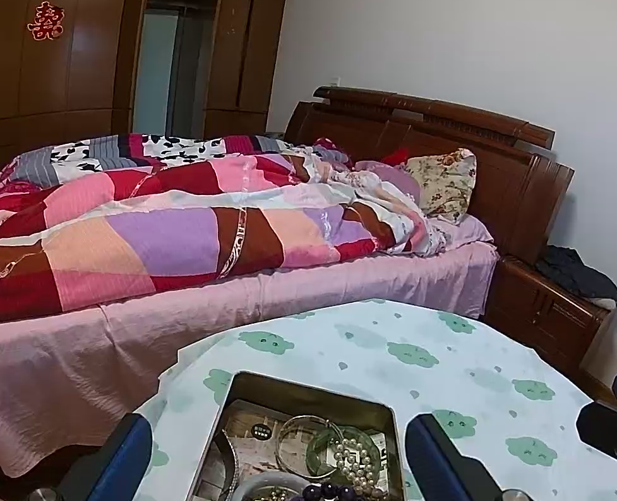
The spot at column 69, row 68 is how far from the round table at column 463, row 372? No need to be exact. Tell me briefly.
My estimate is 10 ft.
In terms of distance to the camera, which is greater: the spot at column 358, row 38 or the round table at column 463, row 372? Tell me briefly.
The spot at column 358, row 38, it's more distant.
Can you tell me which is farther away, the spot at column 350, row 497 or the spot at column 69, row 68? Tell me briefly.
The more distant is the spot at column 69, row 68.
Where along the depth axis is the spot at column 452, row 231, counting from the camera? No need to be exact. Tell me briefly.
About 5 ft from the camera.
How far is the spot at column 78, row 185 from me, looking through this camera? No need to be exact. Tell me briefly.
The camera is 3 ft from the spot at column 78, row 185.
